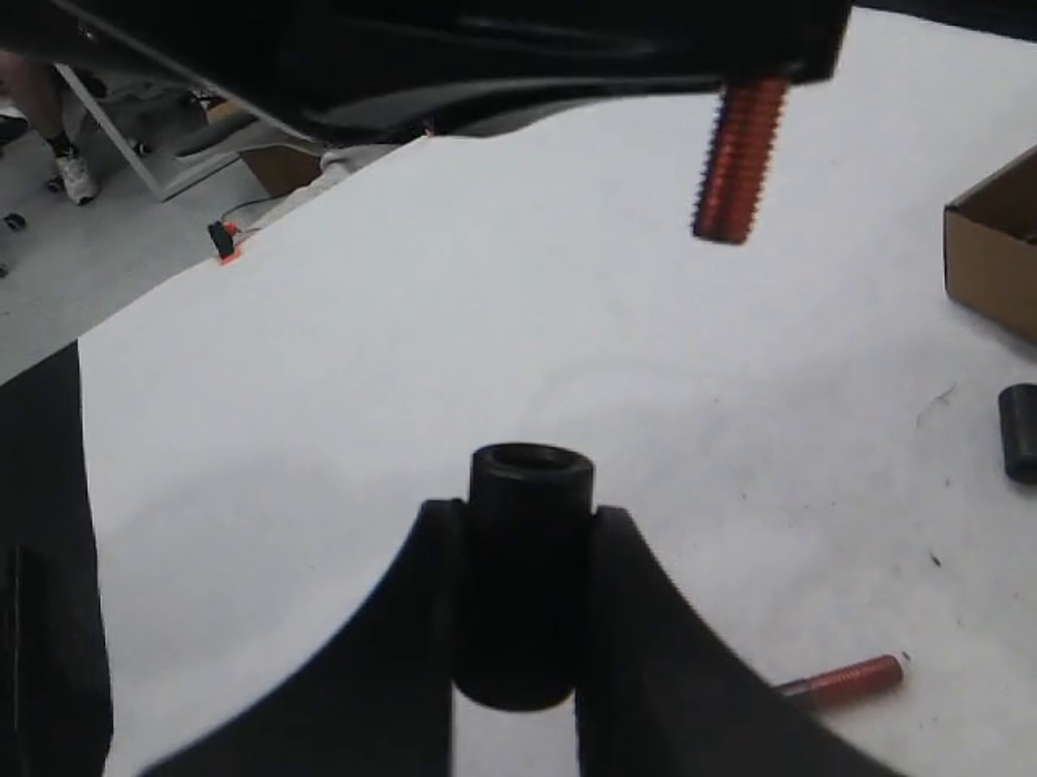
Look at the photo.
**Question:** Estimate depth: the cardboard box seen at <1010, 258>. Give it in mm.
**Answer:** 315 mm.

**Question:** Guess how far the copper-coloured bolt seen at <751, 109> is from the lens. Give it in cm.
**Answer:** 11.0 cm.

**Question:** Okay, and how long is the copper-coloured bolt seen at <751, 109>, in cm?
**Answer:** 2.3 cm.

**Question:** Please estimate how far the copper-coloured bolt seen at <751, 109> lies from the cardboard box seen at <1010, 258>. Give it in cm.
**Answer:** 26.0 cm.

